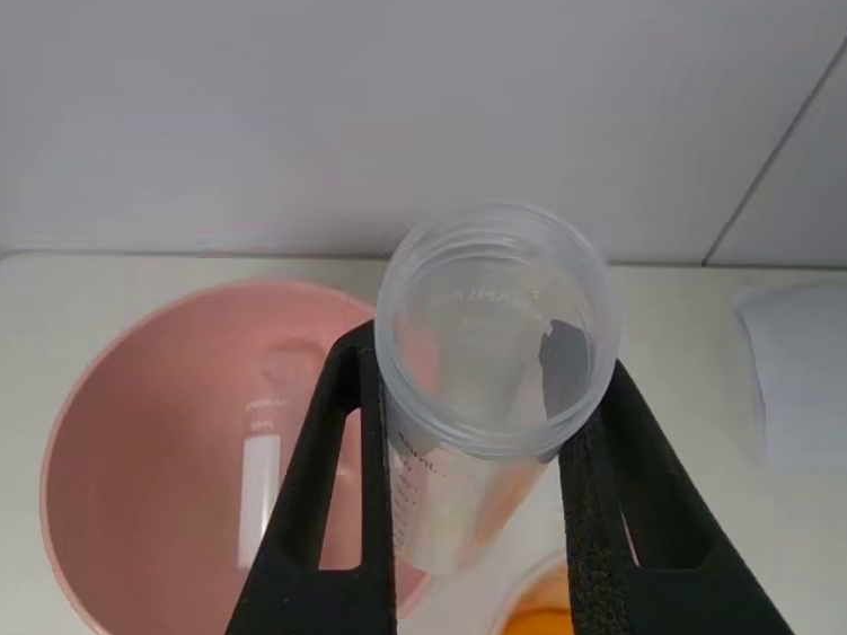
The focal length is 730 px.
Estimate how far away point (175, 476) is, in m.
0.316
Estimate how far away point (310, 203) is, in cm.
34.9
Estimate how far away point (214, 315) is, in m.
0.298
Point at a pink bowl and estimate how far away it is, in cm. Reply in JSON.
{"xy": [144, 444], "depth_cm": 30.5}
